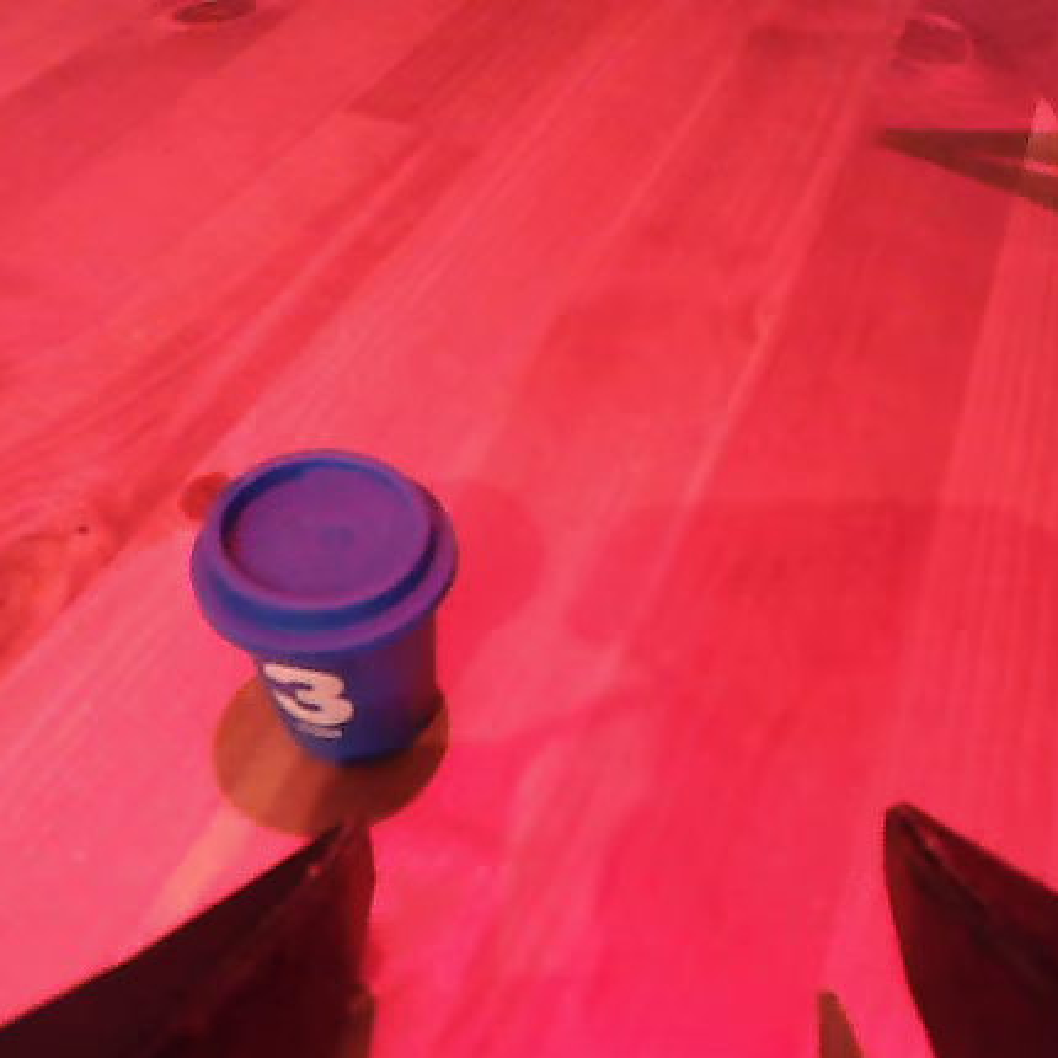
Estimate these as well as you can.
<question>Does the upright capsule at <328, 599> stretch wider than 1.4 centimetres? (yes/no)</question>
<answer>Yes</answer>
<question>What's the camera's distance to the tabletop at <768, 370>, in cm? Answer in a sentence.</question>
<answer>The camera is separated from the tabletop at <768, 370> by 24.8 centimetres.</answer>
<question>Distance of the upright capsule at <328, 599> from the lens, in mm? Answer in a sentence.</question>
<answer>The camera sees the upright capsule at <328, 599> at a depth of 145 millimetres.</answer>
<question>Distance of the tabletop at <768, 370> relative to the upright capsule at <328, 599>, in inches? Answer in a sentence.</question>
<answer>A straight line from the upright capsule at <328, 599> to the tabletop at <768, 370> would be 5.4 inches long.</answer>
